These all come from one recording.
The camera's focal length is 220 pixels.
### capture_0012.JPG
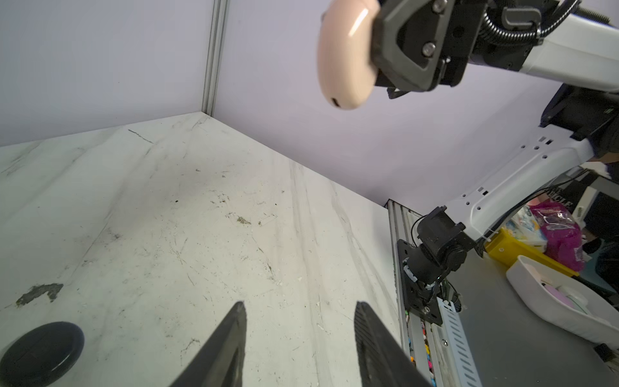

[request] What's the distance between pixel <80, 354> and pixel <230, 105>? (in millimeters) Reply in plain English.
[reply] distance from pixel <80, 354> to pixel <230, 105> is roughly 740 millimetres
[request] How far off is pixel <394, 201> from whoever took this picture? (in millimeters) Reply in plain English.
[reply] Pixel <394, 201> sits 776 millimetres from the camera.
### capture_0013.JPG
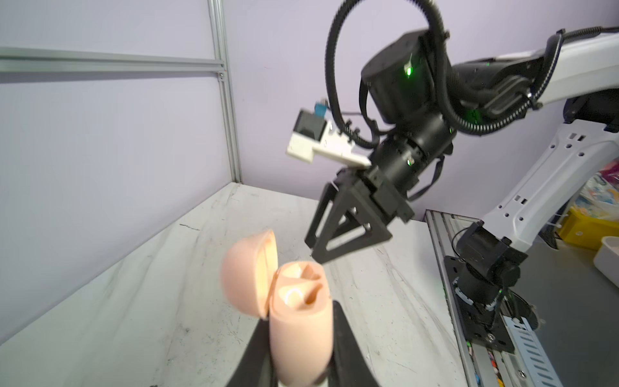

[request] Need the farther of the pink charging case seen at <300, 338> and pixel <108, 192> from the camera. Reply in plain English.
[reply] From the camera's viewpoint, the farther of the pink charging case seen at <300, 338> and pixel <108, 192> is pixel <108, 192>.
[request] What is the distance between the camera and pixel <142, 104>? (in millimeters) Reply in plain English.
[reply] The camera is separated from pixel <142, 104> by 510 millimetres.
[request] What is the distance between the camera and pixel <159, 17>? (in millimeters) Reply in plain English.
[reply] Pixel <159, 17> lies at roughly 507 millimetres from the camera.
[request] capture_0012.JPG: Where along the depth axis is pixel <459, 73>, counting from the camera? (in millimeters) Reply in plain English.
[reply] Looking through the camera, pixel <459, 73> is about 159 millimetres away.
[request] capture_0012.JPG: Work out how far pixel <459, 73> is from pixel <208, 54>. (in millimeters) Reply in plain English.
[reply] As the crow flies, pixel <459, 73> to pixel <208, 54> is 778 millimetres.
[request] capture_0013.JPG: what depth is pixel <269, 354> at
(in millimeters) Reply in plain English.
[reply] The camera sees pixel <269, 354> at a depth of 68 millimetres.
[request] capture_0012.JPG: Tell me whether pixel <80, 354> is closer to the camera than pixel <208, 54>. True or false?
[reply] True
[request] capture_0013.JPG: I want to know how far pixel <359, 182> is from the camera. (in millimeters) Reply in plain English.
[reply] The distance from the camera to pixel <359, 182> is 215 millimetres.
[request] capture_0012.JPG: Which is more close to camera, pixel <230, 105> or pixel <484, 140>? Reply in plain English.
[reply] Depth-wise, of pixel <230, 105> and pixel <484, 140>, the nearer is pixel <484, 140>.
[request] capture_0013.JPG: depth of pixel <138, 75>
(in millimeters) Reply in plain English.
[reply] Pixel <138, 75> has a depth from the camera of 487 millimetres.
